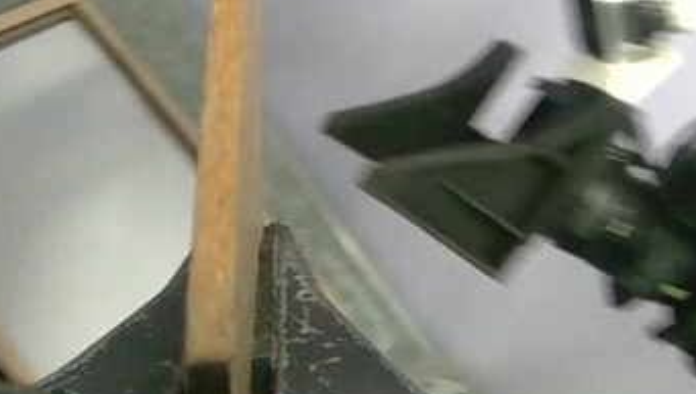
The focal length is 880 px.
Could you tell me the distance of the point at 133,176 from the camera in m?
0.838

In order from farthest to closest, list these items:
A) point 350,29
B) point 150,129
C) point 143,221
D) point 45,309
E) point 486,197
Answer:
1. point 350,29
2. point 150,129
3. point 143,221
4. point 45,309
5. point 486,197

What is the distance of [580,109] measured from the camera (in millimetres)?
426

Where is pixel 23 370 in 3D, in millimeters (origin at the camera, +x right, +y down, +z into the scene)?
(-243, 129, 653)

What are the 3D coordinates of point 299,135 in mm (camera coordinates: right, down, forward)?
(-60, -74, 1040)

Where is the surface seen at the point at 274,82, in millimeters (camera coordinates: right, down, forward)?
(-88, -136, 1035)

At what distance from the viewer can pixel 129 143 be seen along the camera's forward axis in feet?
2.805

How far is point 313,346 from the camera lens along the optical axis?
9.2cm

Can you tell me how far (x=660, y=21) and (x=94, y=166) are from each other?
1.745ft

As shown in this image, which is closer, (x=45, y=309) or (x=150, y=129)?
(x=45, y=309)

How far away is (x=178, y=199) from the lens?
2.848ft

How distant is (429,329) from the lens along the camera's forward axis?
106.3cm

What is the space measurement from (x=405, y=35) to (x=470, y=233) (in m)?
0.546

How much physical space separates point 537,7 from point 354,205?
31.8 cm

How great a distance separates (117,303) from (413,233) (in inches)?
15.28

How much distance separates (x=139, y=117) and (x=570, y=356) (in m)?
0.534

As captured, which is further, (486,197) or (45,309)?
(45,309)

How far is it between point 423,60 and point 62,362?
48.4 cm

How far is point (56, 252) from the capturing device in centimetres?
73.3

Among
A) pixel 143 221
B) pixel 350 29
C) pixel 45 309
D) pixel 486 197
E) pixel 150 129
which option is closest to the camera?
pixel 486 197

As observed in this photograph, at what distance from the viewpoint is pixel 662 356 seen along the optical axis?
0.952m

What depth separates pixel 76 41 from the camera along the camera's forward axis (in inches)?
34.38
